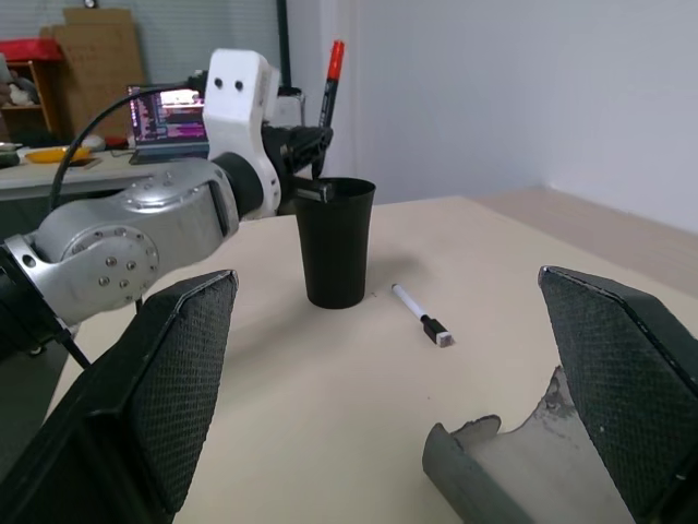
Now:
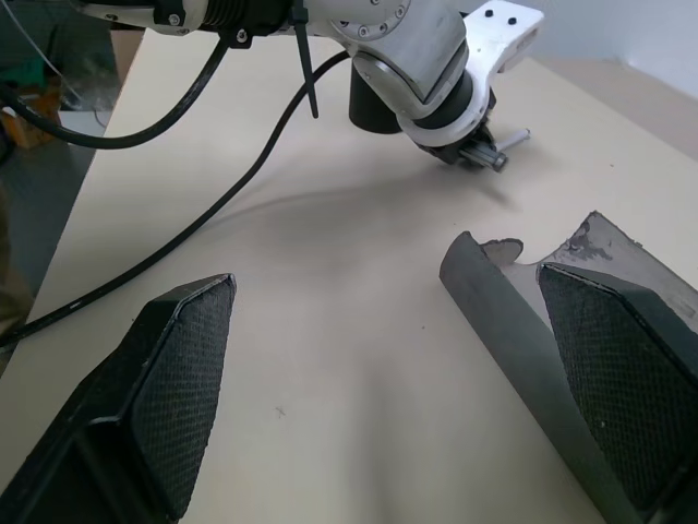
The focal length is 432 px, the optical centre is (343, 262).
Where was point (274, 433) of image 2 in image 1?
out of view
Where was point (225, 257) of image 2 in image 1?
[217, 479]
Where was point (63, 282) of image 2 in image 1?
out of view
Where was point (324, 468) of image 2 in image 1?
out of view
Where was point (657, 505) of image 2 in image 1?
on the gripper
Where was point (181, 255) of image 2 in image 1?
hidden
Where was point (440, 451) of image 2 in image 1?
out of view
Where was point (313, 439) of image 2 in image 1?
out of view
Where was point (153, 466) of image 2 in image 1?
on the gripper
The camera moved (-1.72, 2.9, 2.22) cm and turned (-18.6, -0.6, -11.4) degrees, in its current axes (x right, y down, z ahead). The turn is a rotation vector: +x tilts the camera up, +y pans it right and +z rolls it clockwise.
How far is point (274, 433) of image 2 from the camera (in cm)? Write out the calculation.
Match in image 1: out of view, so can't triangulate
Estimated depth ≈ 18.5 cm
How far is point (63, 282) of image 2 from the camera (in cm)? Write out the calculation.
Match in image 1: out of view, so can't triangulate
Estimated depth ≈ 24.2 cm
